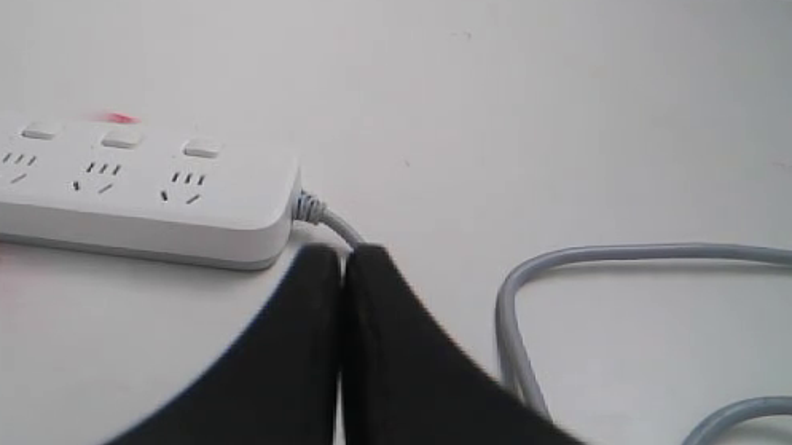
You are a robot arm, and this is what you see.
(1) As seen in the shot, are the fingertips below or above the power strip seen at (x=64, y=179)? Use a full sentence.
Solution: The fingertips appear below the power strip seen at (x=64, y=179) in the shot.
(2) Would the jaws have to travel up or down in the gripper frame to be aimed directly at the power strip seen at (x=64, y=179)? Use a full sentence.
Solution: To aim directly at the power strip seen at (x=64, y=179), the end effector must shift, in its own frame, down.
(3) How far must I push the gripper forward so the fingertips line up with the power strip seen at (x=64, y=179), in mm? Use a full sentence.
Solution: Along where the gripper points, the separation between its tips and the power strip seen at (x=64, y=179) is 248mm.
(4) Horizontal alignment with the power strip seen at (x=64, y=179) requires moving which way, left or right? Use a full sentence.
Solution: To center on the power strip seen at (x=64, y=179), the arm must translate left.
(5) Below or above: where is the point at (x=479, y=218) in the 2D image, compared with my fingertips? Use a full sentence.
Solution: In the 2D image, the point at (x=479, y=218) is above the fingertips.
